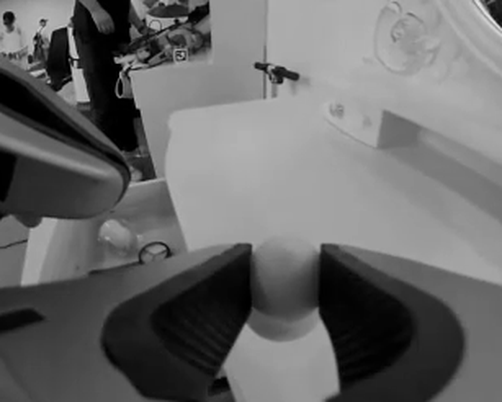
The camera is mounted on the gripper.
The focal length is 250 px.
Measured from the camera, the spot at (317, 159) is 36cm away.
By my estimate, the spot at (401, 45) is 32cm from the camera.
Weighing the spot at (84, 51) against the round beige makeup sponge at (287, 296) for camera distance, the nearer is the round beige makeup sponge at (287, 296).
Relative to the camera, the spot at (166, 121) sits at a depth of 108cm.
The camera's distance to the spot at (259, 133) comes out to 43cm.
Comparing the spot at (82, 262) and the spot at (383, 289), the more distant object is the spot at (82, 262).
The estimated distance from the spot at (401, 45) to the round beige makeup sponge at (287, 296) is 45cm.
